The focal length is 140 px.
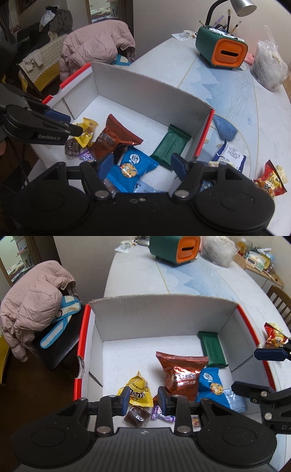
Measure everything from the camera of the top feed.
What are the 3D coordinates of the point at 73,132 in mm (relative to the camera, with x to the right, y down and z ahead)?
(-101, 14, 177)

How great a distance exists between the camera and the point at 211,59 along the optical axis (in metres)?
0.417

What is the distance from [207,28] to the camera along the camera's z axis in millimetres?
386

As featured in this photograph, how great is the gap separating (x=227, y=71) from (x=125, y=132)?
498 mm

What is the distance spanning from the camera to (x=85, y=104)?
325mm

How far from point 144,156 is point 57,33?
6.022ft

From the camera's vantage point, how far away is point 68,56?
758 mm

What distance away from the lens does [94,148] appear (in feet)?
0.730

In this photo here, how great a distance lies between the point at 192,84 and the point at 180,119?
0.616 ft

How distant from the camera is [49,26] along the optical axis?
1.048 meters

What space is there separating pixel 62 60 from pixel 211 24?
1077 mm

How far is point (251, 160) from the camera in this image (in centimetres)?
25.1

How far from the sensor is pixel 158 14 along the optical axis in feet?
2.602

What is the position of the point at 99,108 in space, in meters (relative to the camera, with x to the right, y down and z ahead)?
(-0.111, -0.039, 0.331)

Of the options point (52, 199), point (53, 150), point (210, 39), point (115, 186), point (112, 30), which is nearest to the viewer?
point (52, 199)

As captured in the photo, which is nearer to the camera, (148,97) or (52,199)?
(52,199)

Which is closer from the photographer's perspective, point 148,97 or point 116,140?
point 116,140

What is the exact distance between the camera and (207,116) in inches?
8.48

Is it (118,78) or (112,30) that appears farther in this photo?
(112,30)

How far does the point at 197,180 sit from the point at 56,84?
1851 millimetres

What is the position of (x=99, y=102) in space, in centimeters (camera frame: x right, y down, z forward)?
(-11.5, -5.6, 34.1)

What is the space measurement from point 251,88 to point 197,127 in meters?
0.404

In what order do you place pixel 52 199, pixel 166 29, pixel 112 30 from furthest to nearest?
pixel 166 29 > pixel 112 30 > pixel 52 199
